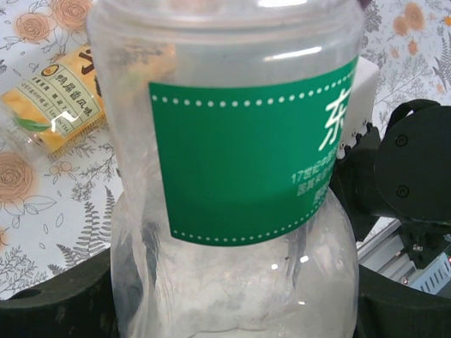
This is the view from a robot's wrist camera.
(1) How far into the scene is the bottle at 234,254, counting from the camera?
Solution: 87 mm
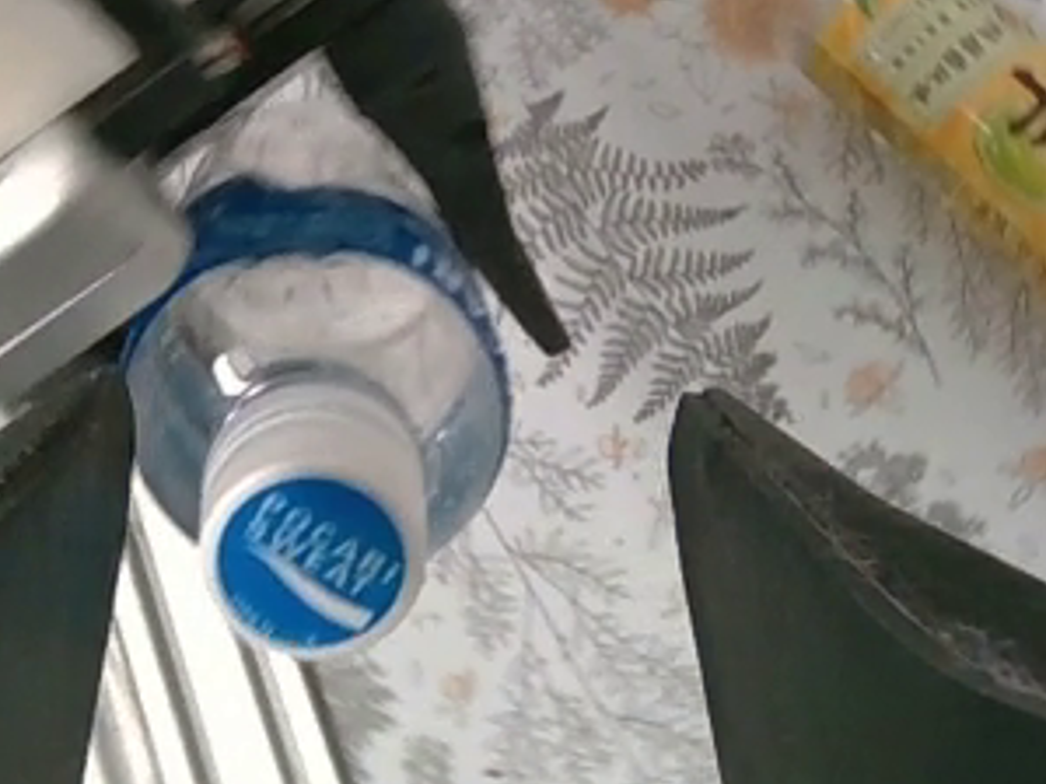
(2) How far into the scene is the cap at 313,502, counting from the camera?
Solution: 177 mm
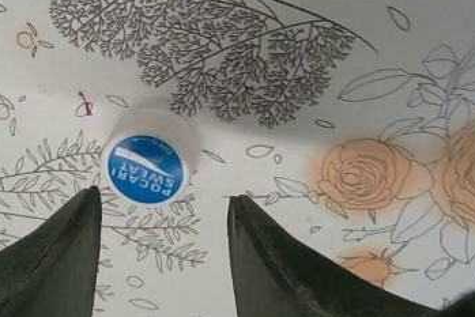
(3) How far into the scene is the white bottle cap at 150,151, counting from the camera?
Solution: 167 mm
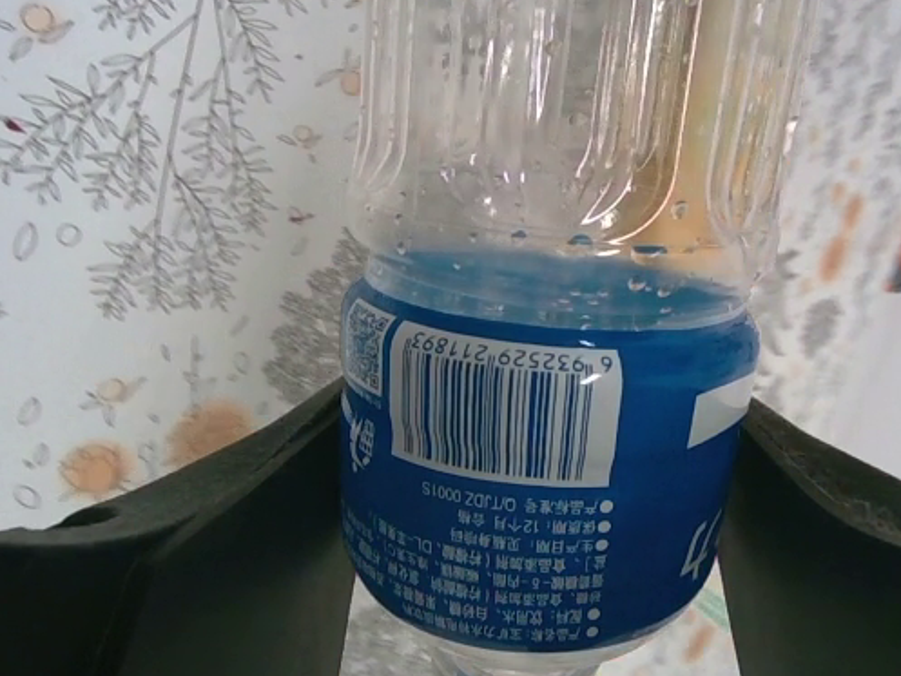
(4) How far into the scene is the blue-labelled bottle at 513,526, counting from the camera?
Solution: 90 mm
